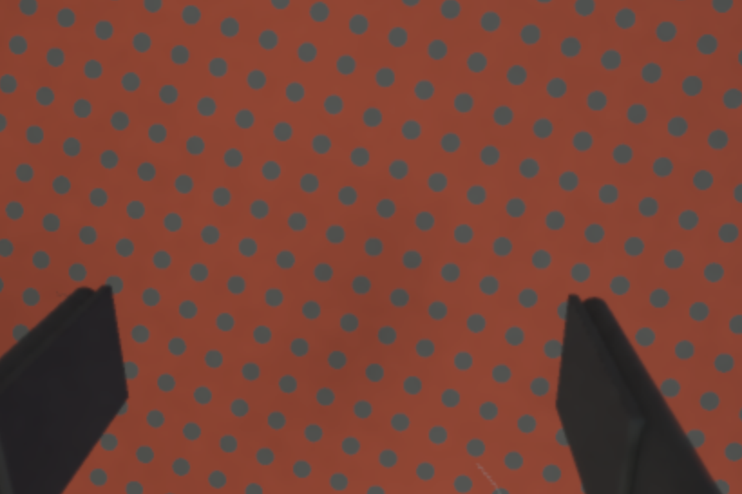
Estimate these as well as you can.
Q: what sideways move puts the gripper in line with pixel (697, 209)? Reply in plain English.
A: Around 7.6 cm right.
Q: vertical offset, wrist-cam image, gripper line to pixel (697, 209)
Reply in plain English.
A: Nudge it 0.4 cm up.
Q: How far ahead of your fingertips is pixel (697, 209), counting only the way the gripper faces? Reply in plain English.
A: Something like 5.9 cm.
